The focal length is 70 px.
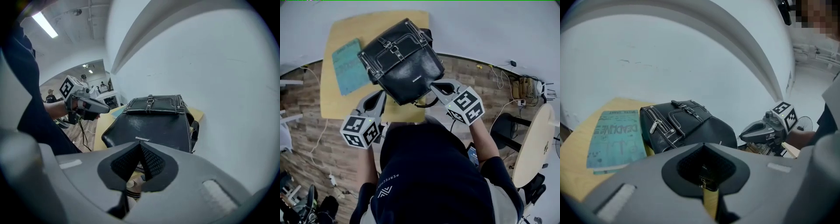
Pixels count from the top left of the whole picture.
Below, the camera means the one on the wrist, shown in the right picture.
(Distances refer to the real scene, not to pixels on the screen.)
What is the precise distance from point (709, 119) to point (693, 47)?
1.485ft

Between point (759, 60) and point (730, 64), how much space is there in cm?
39.1

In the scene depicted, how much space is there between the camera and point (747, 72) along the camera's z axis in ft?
1.88

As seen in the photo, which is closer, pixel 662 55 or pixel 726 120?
pixel 662 55

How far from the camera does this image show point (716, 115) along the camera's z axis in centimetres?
70.2

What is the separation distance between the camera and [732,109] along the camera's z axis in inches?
29.37

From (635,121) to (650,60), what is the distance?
0.36 m

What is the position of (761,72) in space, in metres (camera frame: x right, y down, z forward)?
(0.730, -0.464, 0.635)

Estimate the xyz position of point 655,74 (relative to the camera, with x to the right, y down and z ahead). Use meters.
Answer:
(-0.274, -0.228, 0.379)

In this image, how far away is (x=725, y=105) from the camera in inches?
26.70

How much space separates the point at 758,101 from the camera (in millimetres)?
854

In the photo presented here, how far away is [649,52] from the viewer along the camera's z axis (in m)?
0.30

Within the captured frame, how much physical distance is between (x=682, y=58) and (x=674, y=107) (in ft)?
1.16

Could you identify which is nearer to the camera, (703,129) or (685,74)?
(703,129)

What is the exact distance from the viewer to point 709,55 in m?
0.41

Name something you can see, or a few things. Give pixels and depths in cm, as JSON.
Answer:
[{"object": "bag", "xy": [686, 127], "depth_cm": 17.8}, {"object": "zipped end pocket", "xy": [657, 128], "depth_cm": 14.9}]

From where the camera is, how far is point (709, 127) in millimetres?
244

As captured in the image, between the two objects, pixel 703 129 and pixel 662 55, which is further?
pixel 662 55
